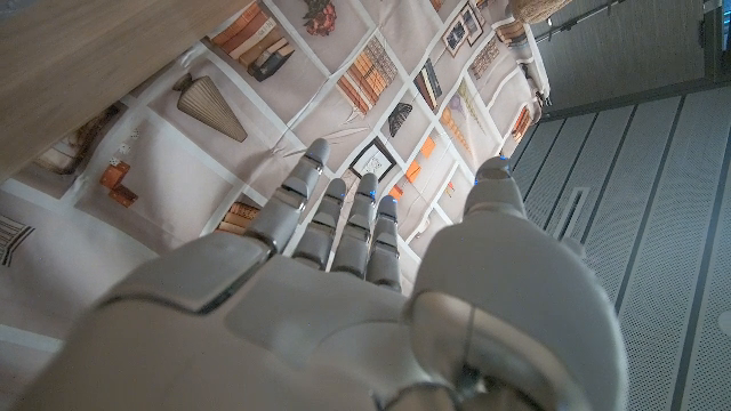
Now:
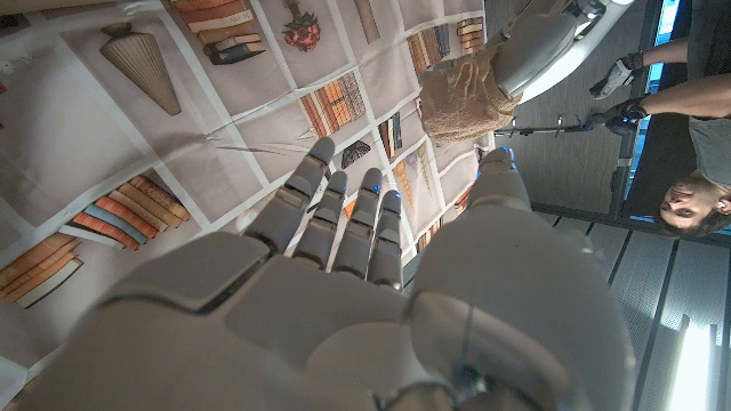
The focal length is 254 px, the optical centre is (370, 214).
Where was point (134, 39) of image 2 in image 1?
[196, 86]
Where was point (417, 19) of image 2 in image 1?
out of view
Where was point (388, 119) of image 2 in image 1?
[422, 69]
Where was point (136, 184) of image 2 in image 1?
[235, 211]
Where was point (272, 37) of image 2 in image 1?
[296, 34]
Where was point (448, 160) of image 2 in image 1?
[492, 88]
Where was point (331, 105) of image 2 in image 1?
[365, 78]
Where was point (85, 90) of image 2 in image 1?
[177, 145]
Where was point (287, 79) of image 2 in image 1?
[320, 69]
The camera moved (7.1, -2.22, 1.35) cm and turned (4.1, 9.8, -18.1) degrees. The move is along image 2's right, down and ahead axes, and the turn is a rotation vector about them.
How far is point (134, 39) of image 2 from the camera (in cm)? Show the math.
Same point in image 1: (196, 86)
Lens distortion: small, but non-square pixels can throw off triangulation
Depth ≈ 41.8 cm
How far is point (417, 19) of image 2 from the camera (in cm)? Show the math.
Same point in image 1: out of view, so can't triangulate
Depth ≈ 79.4 cm
